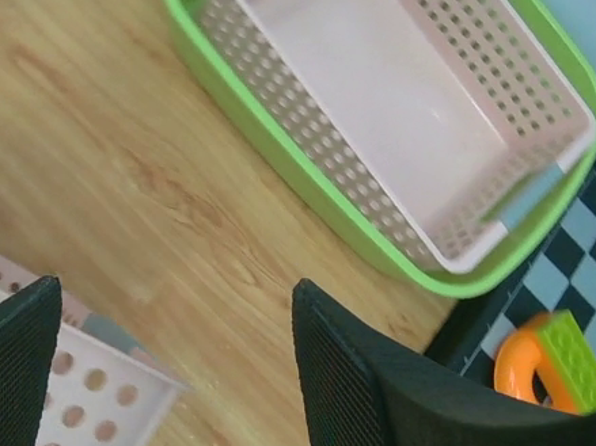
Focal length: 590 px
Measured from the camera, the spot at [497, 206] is 49.2 centimetres away.
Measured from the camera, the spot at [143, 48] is 45.8 centimetres away.
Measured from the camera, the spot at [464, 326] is 50.6 centimetres away.
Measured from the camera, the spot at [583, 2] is 52.1 centimetres away.
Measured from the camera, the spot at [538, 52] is 51.7 centimetres away.
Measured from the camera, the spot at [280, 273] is 47.2 centimetres away.
